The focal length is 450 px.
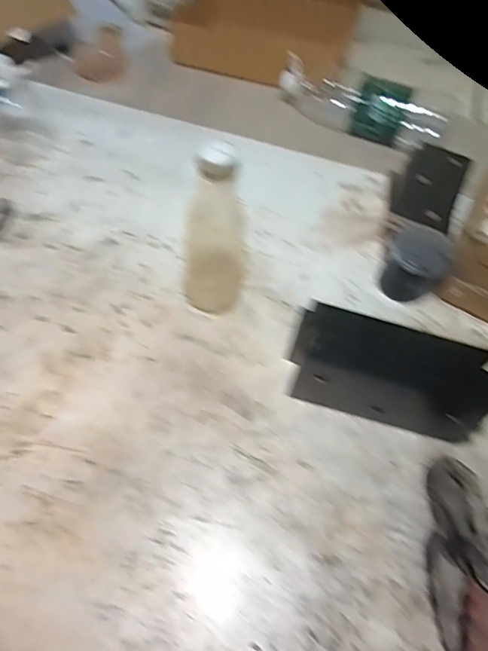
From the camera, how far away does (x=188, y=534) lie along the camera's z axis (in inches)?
17.83

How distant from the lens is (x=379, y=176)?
812 millimetres

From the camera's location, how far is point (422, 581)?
0.447m

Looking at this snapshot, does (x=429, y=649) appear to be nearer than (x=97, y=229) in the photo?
Yes

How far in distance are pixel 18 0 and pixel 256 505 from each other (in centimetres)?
136.7

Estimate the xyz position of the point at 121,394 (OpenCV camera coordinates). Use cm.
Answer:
(-14.4, 8.1, 53.1)

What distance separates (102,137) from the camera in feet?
2.729

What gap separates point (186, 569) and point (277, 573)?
89 mm

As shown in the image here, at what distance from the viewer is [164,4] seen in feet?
3.729

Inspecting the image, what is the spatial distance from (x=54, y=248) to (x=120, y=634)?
50.6 cm

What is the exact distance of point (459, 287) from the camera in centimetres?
64.2

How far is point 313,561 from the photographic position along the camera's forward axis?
0.449 m

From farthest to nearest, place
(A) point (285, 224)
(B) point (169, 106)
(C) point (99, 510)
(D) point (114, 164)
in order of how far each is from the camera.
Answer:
(B) point (169, 106)
(D) point (114, 164)
(A) point (285, 224)
(C) point (99, 510)

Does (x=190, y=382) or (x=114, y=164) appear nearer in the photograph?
(x=190, y=382)

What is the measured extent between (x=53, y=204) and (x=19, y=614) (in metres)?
0.555

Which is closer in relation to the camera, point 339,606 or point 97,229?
point 339,606

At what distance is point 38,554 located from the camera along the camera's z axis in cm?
43.5

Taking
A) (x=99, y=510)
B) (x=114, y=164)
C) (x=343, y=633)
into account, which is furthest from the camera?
(x=114, y=164)

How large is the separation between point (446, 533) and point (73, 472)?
1.270 feet

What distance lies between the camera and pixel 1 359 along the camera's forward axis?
1.822 feet

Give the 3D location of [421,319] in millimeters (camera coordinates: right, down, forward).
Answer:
(251, -9, 637)

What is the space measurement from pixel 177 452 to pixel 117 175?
0.521 m

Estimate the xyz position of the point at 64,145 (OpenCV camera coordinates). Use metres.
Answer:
(-0.320, -0.320, 0.804)
